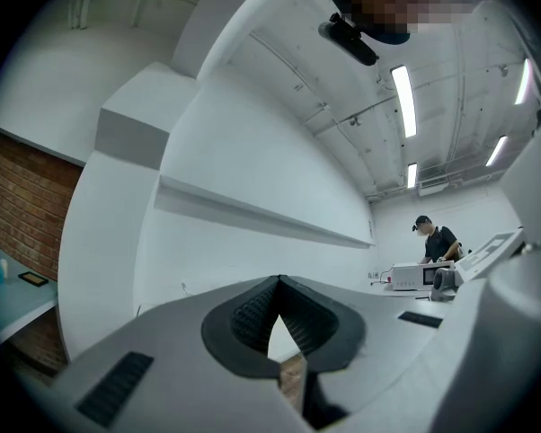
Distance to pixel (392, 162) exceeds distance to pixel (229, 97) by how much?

1413 mm

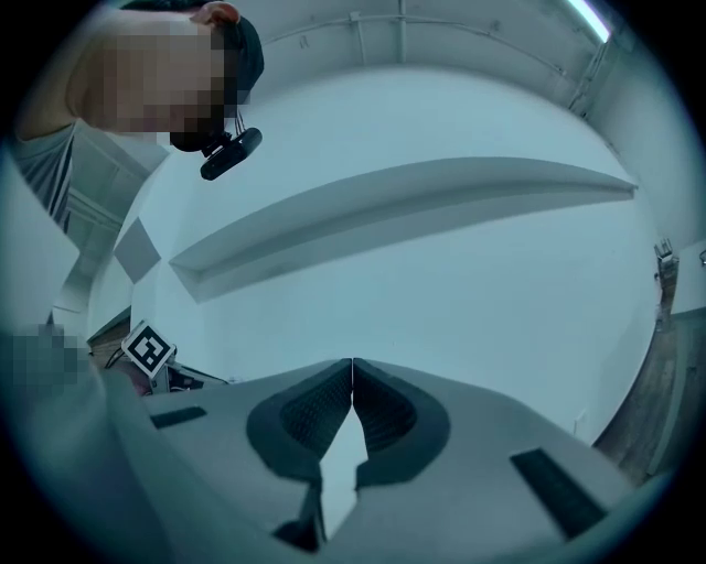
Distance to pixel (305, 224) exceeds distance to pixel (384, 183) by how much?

97 mm

